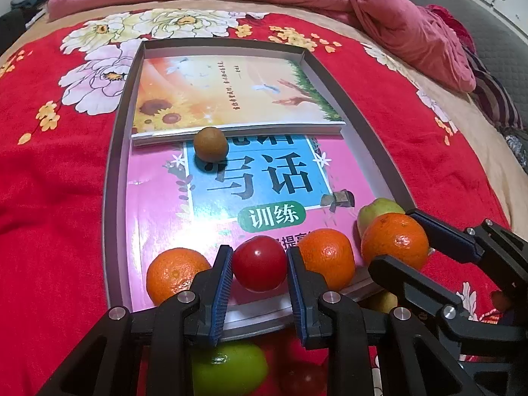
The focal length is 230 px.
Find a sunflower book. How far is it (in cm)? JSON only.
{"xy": [240, 95], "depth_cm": 21.7}
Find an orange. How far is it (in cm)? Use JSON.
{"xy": [171, 274], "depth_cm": 10.3}
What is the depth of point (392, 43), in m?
0.477
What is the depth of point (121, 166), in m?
0.147
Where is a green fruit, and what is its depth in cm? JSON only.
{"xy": [380, 205], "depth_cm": 15.5}
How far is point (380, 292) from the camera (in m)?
0.147
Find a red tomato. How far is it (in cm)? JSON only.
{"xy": [259, 262], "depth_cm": 10.5}
